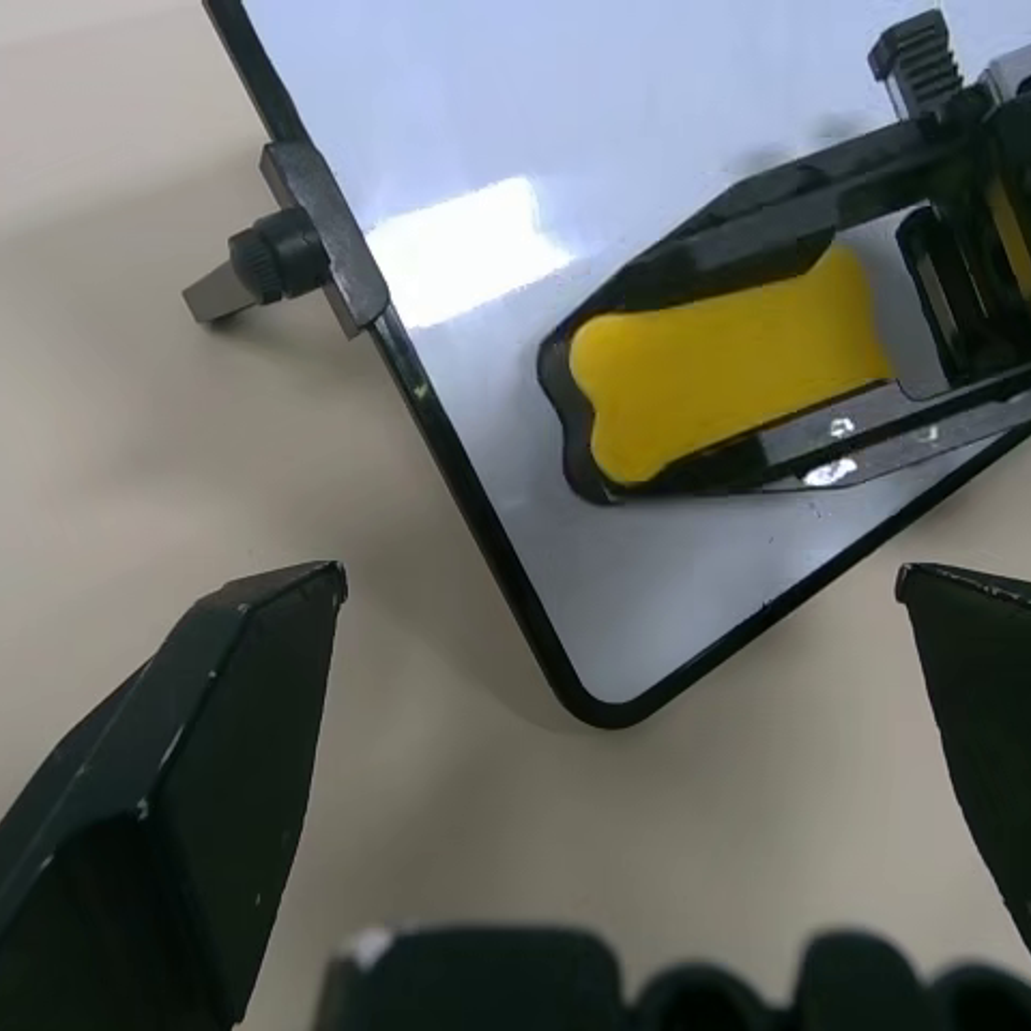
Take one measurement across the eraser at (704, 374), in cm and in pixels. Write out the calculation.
Physical size: about 5.1 cm
Opposite edges: (592, 408), (874, 324)
Size in the image = sqrt((874 - 592)^2 + (408 - 324)^2) = 294 px
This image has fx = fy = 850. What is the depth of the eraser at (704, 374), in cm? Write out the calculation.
Distance = focal length * physical size / size in the image = 850 * 5.1 / 294 = 14.7 cm
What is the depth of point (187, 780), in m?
0.062
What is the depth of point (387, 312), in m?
0.127
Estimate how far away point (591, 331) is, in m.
0.138
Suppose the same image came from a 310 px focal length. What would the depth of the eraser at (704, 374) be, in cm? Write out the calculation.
Distance = focal length * physical size / size in the image = 310 * 5.1 / 294 = 5.4 cm
